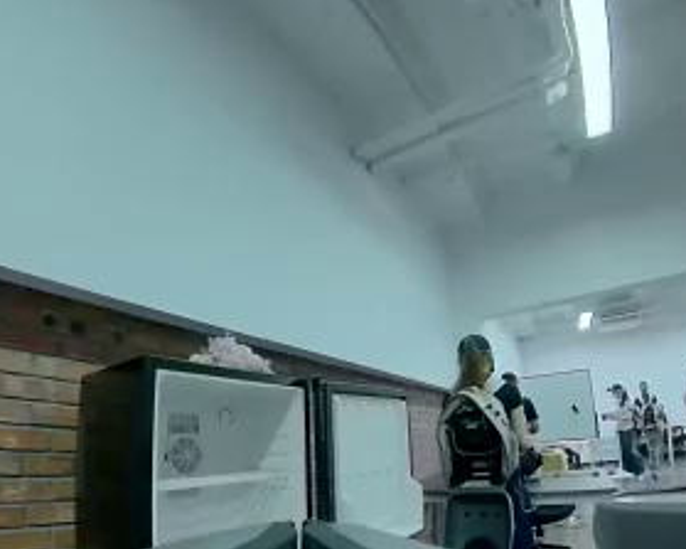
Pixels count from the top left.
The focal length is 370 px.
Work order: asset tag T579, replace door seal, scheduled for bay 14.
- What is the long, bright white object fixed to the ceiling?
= A ceiling light
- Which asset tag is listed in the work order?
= T579
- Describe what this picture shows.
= A room with a brick-and-plaster wall, an open, empty mini fridge, a person wearing a backpack, and several people near a whiteboard in the background.
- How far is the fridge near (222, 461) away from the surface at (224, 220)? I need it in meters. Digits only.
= 0.78
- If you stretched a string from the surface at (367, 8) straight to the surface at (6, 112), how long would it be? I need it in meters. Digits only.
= 1.74
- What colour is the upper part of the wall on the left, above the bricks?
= The upper part of the wall is a pale blue-green.
